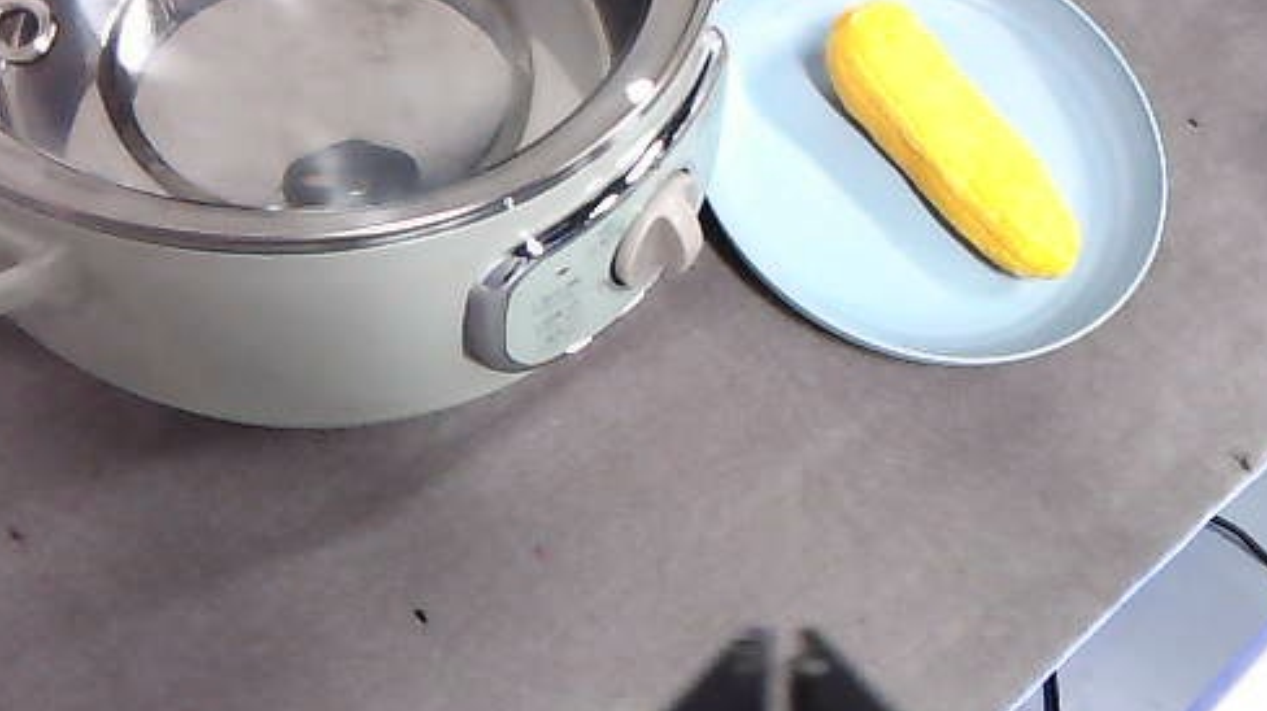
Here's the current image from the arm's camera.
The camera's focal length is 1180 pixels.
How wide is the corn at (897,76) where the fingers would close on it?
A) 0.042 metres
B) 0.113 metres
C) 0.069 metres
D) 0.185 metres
A
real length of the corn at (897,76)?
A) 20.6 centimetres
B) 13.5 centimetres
B
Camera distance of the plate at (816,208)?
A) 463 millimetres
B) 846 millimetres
A
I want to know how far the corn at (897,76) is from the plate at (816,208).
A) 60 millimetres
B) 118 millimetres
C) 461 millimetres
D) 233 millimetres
A
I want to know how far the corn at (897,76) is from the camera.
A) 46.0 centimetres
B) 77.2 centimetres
A
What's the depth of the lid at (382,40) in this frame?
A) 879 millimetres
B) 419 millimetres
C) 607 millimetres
B
